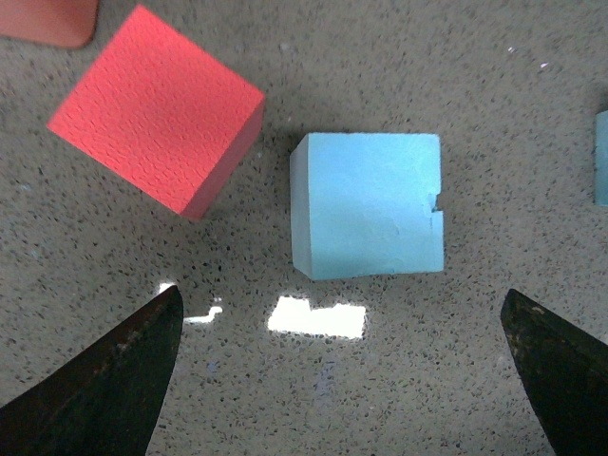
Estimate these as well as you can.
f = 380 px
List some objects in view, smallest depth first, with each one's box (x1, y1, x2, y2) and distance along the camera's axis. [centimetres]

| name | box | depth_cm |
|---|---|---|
| red foam cube | [48, 6, 264, 218] | 14.4 |
| blue foam cube | [290, 133, 444, 280] | 15.8 |
| blue foam cube | [595, 111, 608, 206] | 24.1 |

